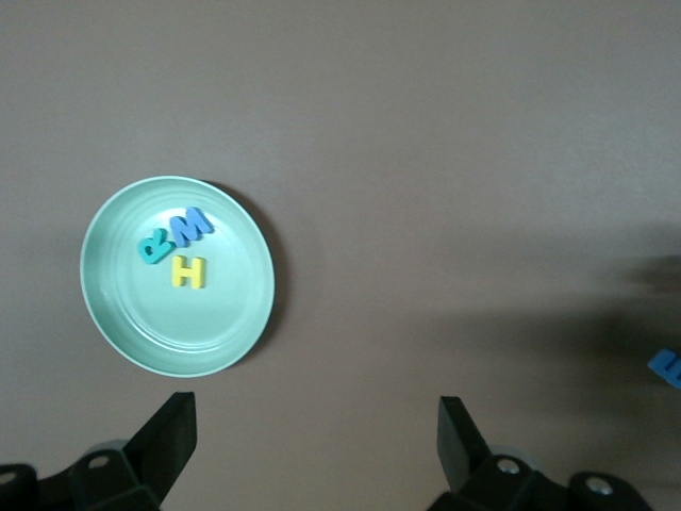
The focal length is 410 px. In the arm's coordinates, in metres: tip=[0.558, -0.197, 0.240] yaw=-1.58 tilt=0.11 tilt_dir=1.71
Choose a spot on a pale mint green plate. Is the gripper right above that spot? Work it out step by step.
Pale mint green plate: pixel (181, 330)
Where the gripper would land: (360, 296)
Gap right in the picture ≈ -0.187 m
Gap up in the picture ≈ -0.036 m
Picture right, in the arm's axes = (cos(yaw), sin(yaw)) = (cos(-1.58), sin(-1.58)) = (-0.009, -1.000)
Picture up, in the arm's axes = (-sin(yaw), cos(yaw)) = (1.000, -0.009)
Move = gap right * picture right + gap up * picture up = -0.187 * (-0.009, -1.000) + (-0.036) * (1.000, -0.009) = (-0.034, 0.187) m
Goal = tip + move = (0.558, -0.197) + (-0.034, 0.187) = (0.524, -0.010) m
Distance to move = sqrt((-0.034)^2 + 0.187^2) = 0.190 m
Lined up (within 0.02 m)? 0.190 >= 0.02, so no
